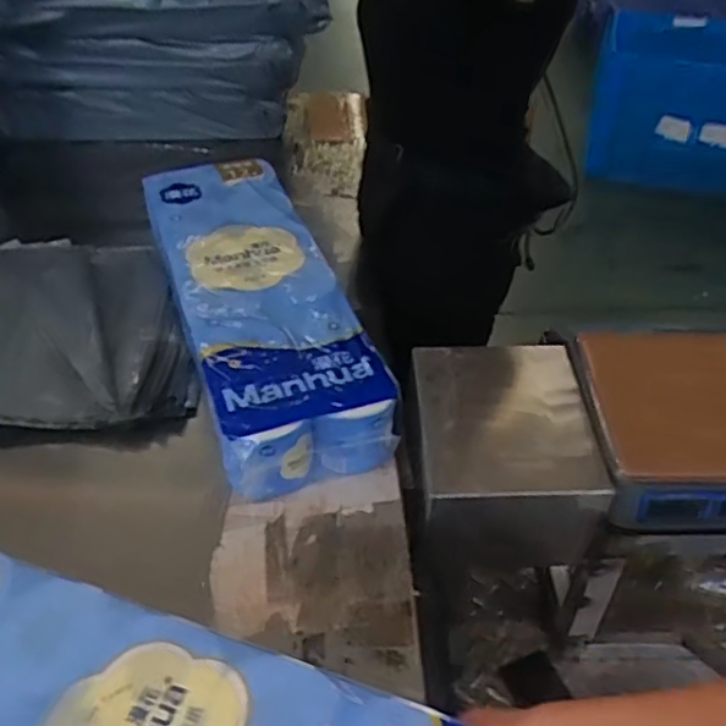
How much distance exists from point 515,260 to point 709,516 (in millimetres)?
503

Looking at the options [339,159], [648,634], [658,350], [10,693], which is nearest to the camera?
[10,693]

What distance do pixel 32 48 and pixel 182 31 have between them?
280 mm

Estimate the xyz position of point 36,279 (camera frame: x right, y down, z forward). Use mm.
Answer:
(-497, -127, 1116)

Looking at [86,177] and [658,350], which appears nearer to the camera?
[658,350]

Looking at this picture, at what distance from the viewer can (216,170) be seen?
1191 millimetres

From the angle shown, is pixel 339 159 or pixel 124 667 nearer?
pixel 124 667

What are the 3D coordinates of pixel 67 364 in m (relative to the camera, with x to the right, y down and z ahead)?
(-0.394, 0.002, 0.979)

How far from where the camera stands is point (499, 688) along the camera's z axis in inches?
39.89

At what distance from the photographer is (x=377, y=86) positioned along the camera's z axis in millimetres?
1100

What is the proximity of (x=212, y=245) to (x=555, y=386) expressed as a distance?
51.2 cm

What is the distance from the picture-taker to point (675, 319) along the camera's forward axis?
266.8 centimetres

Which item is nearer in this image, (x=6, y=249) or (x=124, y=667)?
(x=124, y=667)

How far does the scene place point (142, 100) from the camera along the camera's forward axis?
140.8cm

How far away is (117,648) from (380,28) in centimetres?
83.4

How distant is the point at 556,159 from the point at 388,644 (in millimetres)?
833

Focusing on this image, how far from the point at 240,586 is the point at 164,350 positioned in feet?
1.27

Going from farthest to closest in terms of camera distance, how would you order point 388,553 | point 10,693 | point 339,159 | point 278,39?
1. point 339,159
2. point 278,39
3. point 388,553
4. point 10,693

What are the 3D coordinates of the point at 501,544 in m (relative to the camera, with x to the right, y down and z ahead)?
(0.168, 0.219, 0.886)

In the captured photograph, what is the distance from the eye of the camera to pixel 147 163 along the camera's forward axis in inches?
59.00

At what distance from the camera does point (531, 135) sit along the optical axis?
1.15 metres

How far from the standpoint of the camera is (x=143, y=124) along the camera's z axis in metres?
1.45

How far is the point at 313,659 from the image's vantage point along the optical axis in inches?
28.54
